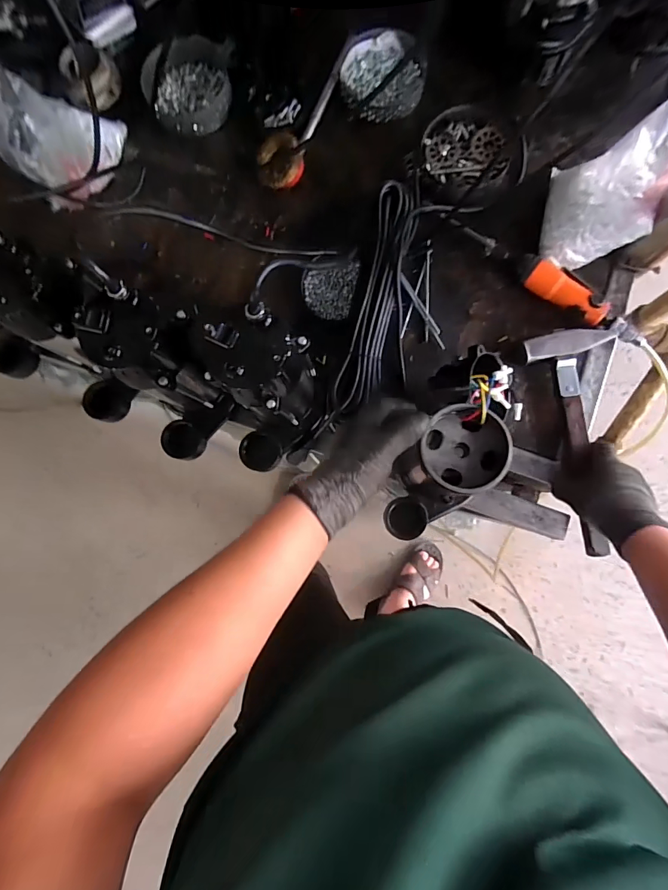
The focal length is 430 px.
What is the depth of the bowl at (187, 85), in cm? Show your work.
Endpoints: (189, 35), (189, 136)
Physical span ~ 16.2 cm
Span in the image = 136 - 35 = 101 px
Distance from the camera = focal length * physical span / span in the image = 430 * 16.2 / 101 = 69.0 cm
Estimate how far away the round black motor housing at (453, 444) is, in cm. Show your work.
Endpoints: (400, 457), (512, 457)
Physical span ~ 11.5 cm
Span in the image = 512 - 400 = 112 px
Distance from the camera = focal length * physical span / span in the image = 430 * 11.5 / 112 = 44.2 cm
